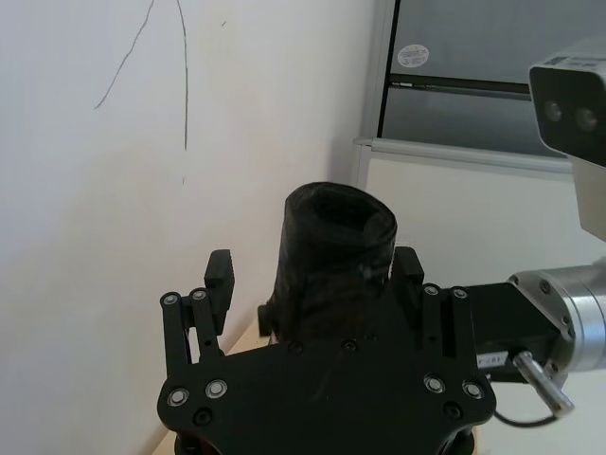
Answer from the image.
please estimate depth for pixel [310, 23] about 49.8cm
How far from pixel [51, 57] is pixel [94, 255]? about 11.8cm
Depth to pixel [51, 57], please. about 18.0cm
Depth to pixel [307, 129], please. about 57.9cm
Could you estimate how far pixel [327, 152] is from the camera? about 72.9cm
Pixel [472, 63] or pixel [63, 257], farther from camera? pixel [472, 63]
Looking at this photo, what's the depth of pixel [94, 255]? about 23.9cm
